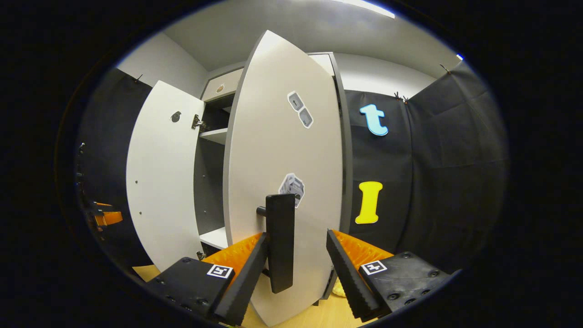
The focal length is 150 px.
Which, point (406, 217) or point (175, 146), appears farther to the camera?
point (406, 217)

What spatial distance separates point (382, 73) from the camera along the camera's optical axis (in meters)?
0.936

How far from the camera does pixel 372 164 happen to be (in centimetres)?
81.0

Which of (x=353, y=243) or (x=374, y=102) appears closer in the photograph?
(x=353, y=243)

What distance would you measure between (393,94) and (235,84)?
4.108 ft

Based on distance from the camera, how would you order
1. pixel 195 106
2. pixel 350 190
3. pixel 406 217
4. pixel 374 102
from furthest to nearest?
pixel 374 102 → pixel 406 217 → pixel 195 106 → pixel 350 190

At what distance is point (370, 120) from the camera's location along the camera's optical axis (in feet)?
2.758

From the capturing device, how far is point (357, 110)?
2.865 feet

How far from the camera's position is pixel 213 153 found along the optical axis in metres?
0.539

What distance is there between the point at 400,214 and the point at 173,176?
3.975 feet

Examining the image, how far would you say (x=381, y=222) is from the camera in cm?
76.3

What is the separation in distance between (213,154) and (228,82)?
0.337m

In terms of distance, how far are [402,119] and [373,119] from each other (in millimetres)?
258

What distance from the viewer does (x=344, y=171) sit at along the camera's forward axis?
298 mm

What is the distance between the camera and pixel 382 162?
79.6cm

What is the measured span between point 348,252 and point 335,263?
17mm

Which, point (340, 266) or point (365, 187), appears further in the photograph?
point (365, 187)

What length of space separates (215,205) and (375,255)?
0.612 metres

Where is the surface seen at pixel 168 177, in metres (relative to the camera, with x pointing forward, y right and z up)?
(0.324, -0.377, -0.036)

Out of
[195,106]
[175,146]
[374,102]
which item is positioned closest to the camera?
[175,146]

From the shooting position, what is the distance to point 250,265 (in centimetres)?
7.6

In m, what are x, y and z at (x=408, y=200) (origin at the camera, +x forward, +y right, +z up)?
(0.722, 0.784, -0.249)

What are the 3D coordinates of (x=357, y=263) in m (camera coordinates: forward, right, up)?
(0.069, 0.043, -0.072)
